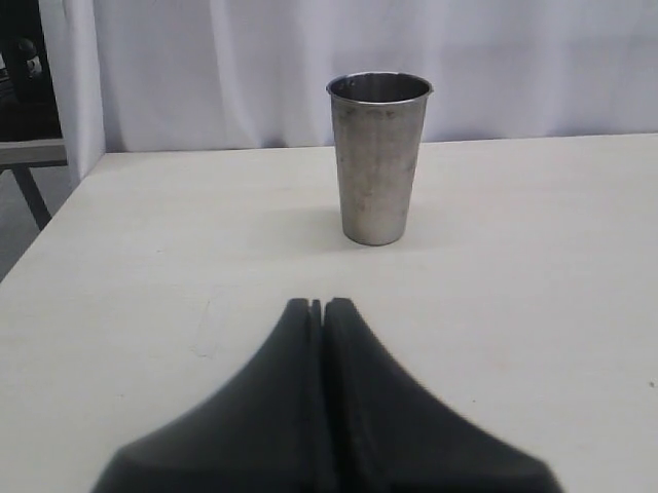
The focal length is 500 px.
What's the depth to pixel (82, 292)?
Answer: 0.435 meters
Looking at this photo, what's the depth of pixel (273, 187)?
Answer: 0.591 meters
I need the actual distance from pixel (82, 292) to pixel (242, 313), not the on-screen one.
Answer: 0.144 meters
For the log: distance between pixel (273, 187) and pixel (217, 231)?
Answer: 0.106 meters
Looking at this photo, what's the depth of pixel (397, 21)?
Answer: 0.619 meters
Pixel (114, 31) or pixel (242, 313): which one is nearer the camera?
Answer: pixel (242, 313)
